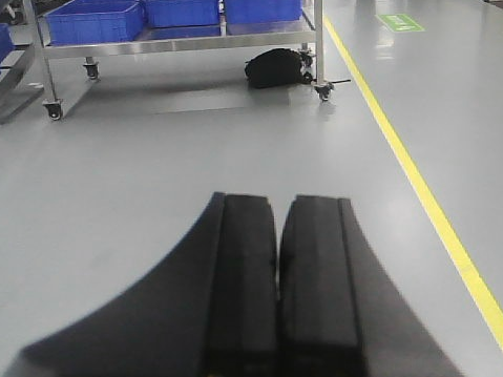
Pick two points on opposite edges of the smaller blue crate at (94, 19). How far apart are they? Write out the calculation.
Real span ≈ 48.1 cm
Edge pixels: (49, 23), (144, 16)
Span in the image = √((144 - 49)² + (23 - 16)²) = 95 px
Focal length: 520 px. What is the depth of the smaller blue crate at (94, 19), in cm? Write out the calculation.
Depth = focal length × real span / span in the image = 520 × 48.1 / 95 = 263.3 cm
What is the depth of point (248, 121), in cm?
253.8
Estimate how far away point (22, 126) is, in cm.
261.6
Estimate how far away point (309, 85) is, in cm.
295.8
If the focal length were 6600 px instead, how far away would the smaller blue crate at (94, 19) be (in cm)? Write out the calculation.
Depth = focal length × real span / span in the image = 6600 × 48.1 / 95 = 3341.7 cm
